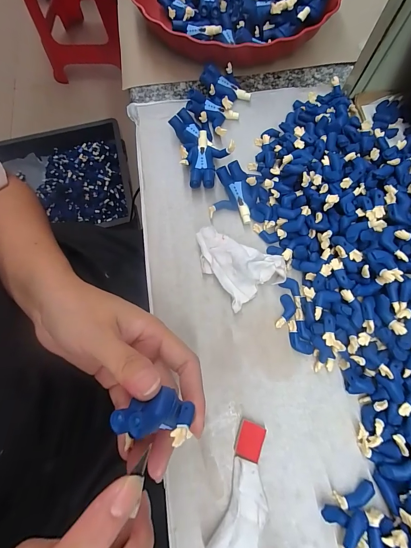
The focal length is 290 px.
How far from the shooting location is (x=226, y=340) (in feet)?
0.838

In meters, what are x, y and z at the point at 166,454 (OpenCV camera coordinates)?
(-0.022, 0.098, 0.186)

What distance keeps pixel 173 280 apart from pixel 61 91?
5.721 feet

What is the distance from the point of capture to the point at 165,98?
0.984 feet

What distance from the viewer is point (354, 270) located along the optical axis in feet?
0.761

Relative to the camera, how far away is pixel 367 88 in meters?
0.268

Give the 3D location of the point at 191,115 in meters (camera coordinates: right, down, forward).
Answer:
(-0.015, -0.166, 0.278)

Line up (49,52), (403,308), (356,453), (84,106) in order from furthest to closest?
(84,106), (49,52), (356,453), (403,308)

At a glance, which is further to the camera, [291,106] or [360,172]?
[291,106]

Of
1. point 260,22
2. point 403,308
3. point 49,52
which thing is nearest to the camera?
point 403,308

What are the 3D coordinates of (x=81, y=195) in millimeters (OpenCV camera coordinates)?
(-419, -278, 958)

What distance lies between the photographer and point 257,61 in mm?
282

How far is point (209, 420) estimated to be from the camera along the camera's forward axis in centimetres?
24.5

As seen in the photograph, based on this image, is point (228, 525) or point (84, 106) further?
point (84, 106)

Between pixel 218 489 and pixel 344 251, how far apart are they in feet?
0.640

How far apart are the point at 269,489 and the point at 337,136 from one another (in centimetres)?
28.8

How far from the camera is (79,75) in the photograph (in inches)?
45.49

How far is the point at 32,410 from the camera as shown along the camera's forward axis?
22.2cm

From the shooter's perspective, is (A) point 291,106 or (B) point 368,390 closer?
(B) point 368,390

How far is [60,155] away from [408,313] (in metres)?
1.174

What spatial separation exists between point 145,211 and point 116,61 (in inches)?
46.47

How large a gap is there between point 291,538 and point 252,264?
0.186 metres

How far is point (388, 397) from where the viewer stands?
0.229 metres
